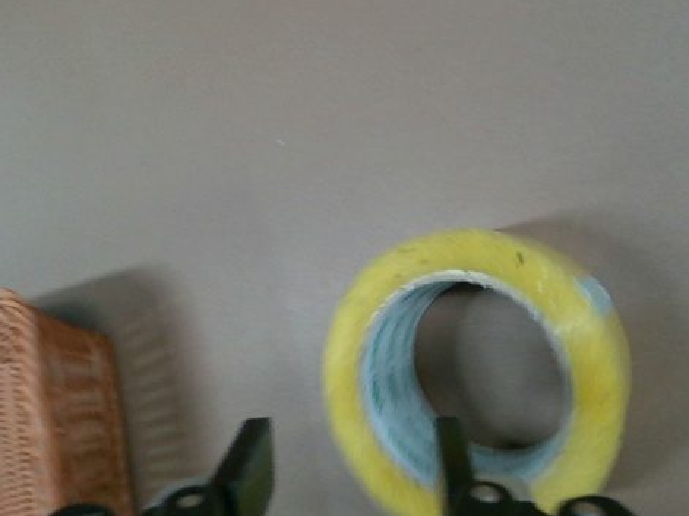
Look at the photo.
Tell me the distance from the viewpoint to the brown basket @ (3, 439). (Unit: millimetres) Leave out the unit.
Answer: 382
Estimate how much forward motion is left before the fingertips come level with the tape @ (381, 417). (Unit: millimetres) Leave out the unit.
Answer: 41
How should I move, left or right, to get my gripper in line with the brown basket?
Answer: left
